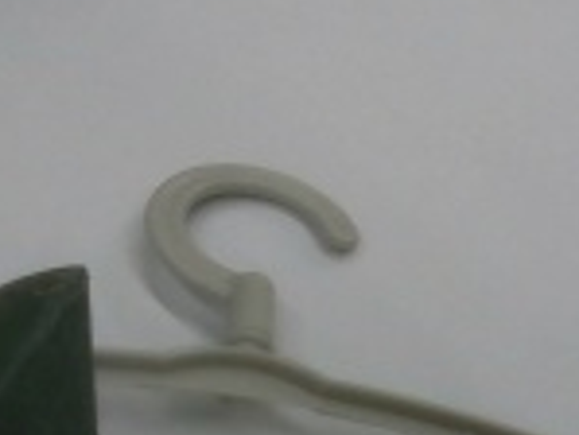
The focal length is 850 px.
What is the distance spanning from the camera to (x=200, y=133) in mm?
287

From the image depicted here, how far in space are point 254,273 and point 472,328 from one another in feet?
0.218

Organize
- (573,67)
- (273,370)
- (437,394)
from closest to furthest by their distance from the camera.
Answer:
(273,370) → (437,394) → (573,67)

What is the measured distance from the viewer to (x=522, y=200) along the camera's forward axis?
29.1 cm

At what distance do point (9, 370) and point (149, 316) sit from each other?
0.153 meters

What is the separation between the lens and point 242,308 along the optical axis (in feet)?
0.717

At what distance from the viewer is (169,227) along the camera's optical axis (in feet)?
0.795

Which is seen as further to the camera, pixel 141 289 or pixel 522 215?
pixel 522 215

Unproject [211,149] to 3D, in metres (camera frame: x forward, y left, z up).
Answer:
(0.283, 0.026, 0.022)

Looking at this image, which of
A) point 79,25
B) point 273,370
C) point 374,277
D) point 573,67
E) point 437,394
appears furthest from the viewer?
point 573,67

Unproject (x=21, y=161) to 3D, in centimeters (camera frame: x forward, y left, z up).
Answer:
(26.3, 8.3, 1.7)

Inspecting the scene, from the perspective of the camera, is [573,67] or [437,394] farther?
[573,67]

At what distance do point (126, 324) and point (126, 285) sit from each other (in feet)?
0.045

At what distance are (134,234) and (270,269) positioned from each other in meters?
0.041

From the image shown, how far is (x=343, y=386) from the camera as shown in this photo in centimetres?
20.3

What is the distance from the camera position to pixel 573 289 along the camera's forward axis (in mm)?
263

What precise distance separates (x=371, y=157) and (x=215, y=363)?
0.386 ft

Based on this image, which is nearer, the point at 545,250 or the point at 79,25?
the point at 545,250

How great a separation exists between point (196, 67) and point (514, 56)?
0.452 feet

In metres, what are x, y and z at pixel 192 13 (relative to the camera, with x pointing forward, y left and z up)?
(0.342, 0.039, 0.081)

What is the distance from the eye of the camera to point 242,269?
0.802ft

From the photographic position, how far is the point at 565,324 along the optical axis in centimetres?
25.1

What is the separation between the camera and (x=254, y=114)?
0.301m
